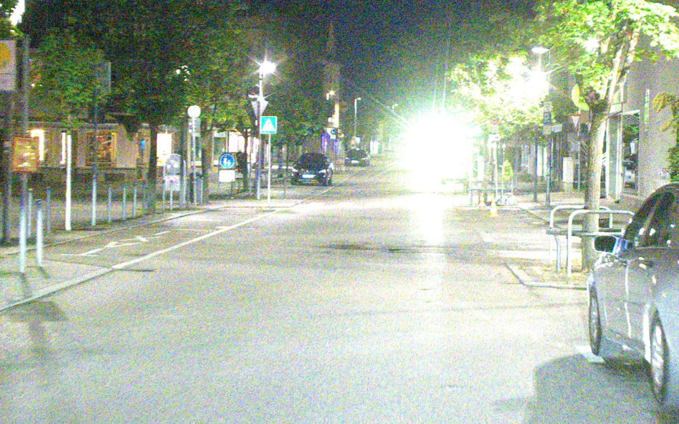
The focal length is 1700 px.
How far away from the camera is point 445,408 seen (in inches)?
417

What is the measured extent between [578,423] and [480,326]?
18.4ft

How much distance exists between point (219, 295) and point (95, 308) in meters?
1.80

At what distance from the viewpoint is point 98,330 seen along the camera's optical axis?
15122 mm

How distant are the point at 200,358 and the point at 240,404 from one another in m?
2.49

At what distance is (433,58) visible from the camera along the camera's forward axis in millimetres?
73566

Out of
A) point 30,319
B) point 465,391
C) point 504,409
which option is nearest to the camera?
point 504,409

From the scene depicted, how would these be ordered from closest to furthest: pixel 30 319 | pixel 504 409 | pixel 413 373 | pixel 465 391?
pixel 504 409 < pixel 465 391 < pixel 413 373 < pixel 30 319

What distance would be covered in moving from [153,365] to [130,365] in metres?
0.18

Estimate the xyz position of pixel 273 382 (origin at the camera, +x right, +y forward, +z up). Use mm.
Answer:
(-448, 11608, -1155)

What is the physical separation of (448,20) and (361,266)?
166 feet

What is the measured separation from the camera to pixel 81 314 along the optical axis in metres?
16.6

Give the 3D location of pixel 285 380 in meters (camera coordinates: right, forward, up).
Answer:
(-0.37, 11.71, -1.15)

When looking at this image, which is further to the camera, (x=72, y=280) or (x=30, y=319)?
(x=72, y=280)

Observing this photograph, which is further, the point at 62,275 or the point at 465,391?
the point at 62,275

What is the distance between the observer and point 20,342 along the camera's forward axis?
14261mm

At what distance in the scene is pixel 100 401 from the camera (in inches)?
420

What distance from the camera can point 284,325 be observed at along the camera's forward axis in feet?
51.4

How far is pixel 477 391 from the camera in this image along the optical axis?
11.2m

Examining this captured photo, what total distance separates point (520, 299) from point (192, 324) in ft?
15.0

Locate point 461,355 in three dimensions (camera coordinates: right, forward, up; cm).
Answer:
(96, 1340, -112)

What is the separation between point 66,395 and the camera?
1097 centimetres
